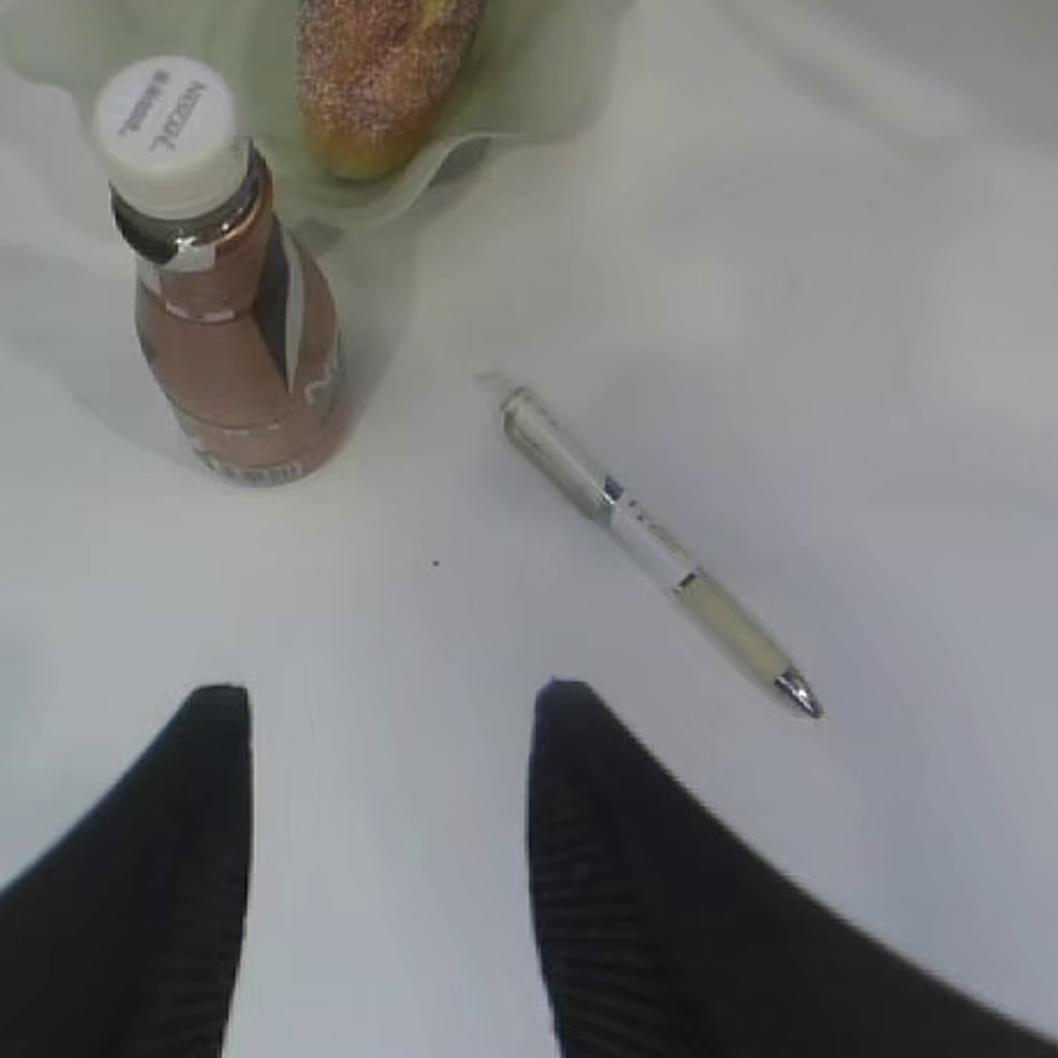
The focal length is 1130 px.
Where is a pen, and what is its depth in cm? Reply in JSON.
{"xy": [530, 423], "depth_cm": 38.2}
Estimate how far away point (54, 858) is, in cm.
8.5
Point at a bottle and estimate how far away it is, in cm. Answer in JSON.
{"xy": [236, 313], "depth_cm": 28.4}
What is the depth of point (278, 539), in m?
0.376
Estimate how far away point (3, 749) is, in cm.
35.8
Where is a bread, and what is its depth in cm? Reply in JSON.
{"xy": [391, 17], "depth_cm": 37.7}
